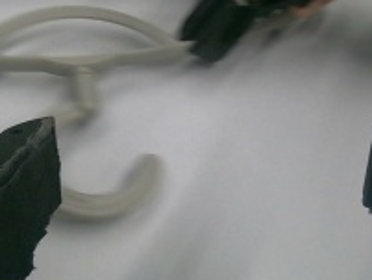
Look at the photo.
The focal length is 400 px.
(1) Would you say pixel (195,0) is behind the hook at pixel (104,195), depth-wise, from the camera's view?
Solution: Yes
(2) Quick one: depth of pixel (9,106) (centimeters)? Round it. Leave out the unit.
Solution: 22
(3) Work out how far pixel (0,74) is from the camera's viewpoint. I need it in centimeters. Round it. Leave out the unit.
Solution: 23
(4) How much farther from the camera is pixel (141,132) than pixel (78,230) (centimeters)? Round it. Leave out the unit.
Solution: 4
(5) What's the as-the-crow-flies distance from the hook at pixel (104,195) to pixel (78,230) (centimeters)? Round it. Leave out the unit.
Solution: 2
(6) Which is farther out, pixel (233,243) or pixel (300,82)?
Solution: pixel (300,82)
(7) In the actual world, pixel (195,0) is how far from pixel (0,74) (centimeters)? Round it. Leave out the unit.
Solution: 16
